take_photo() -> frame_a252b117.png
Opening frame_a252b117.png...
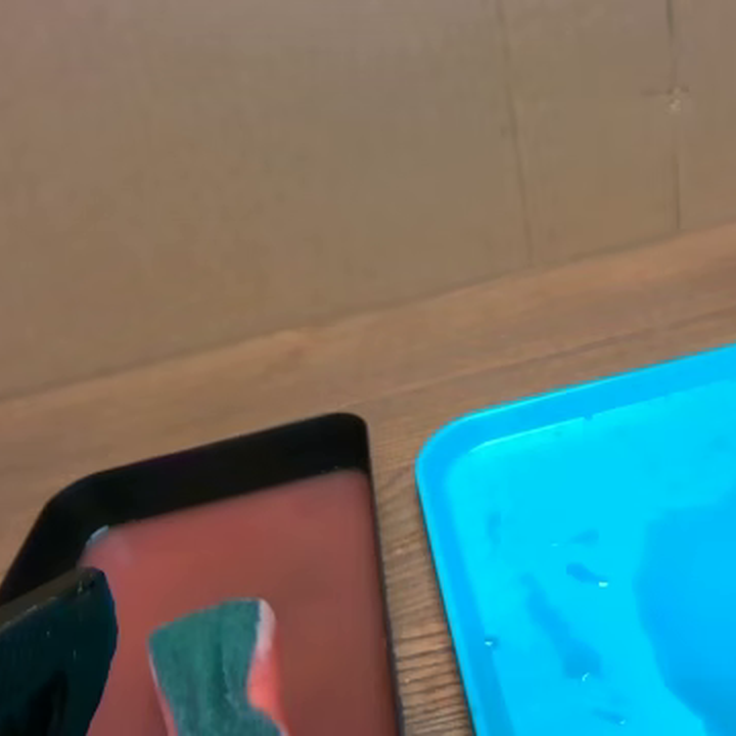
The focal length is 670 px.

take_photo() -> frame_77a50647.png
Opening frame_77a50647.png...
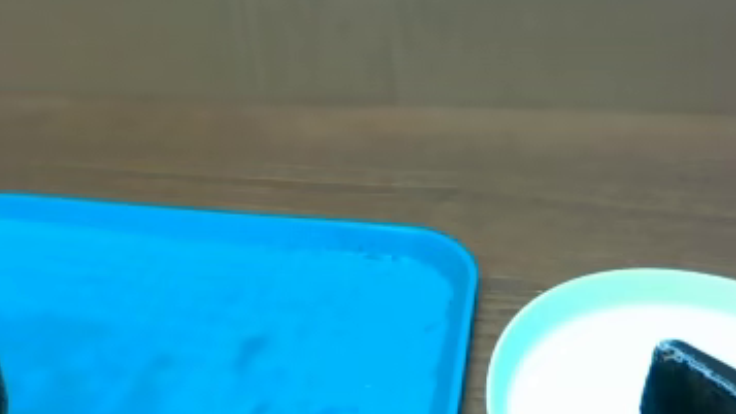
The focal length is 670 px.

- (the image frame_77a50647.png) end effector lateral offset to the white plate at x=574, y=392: Right by 12 cm
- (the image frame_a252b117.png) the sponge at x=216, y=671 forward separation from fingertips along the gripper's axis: 12 cm
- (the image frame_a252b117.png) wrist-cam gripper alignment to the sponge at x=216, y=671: Left by 9 cm / down by 16 cm
